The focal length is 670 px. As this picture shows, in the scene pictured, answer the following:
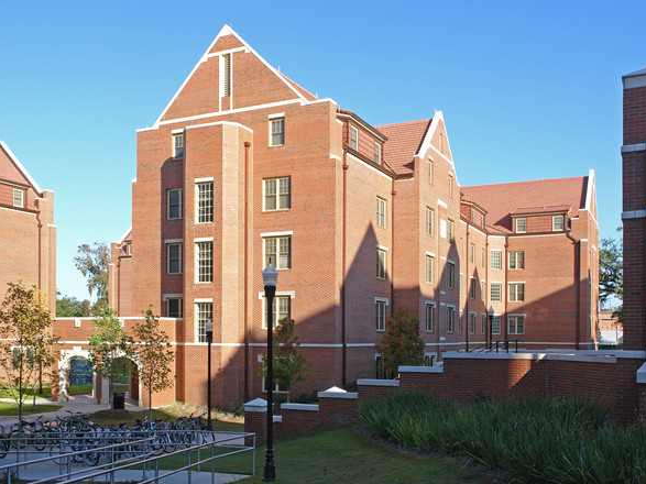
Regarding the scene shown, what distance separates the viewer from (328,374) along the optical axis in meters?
33.9

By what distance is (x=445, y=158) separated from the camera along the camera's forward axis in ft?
152

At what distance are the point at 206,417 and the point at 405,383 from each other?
1405 cm

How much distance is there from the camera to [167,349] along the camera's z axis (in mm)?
35217

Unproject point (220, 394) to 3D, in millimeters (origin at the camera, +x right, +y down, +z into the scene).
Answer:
(-5172, 7700, 33979)

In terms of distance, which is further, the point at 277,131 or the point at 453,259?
the point at 453,259

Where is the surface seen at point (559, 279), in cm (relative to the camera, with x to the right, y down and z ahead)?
(2179, 350, 6206)

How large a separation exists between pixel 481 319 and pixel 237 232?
3194 centimetres

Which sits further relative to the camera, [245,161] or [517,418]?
[245,161]

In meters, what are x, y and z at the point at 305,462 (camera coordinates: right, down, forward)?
(-0.44, 5.52, 16.84)

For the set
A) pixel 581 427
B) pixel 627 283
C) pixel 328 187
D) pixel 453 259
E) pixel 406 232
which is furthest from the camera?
pixel 453 259

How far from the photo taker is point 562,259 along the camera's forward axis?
62.1m

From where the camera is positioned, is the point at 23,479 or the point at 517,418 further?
the point at 23,479

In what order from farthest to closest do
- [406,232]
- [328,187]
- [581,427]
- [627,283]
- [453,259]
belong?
[453,259] > [406,232] > [328,187] > [627,283] > [581,427]

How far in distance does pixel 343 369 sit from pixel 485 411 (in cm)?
1944

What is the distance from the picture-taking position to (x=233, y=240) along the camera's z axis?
35450 mm

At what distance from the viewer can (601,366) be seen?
17358 mm

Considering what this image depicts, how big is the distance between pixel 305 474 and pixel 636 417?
761cm

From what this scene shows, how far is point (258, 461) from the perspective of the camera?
60.9 ft

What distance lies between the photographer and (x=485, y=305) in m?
61.9

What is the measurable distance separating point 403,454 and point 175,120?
2884 centimetres

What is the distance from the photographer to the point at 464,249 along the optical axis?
5430 centimetres

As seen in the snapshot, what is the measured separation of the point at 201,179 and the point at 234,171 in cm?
185
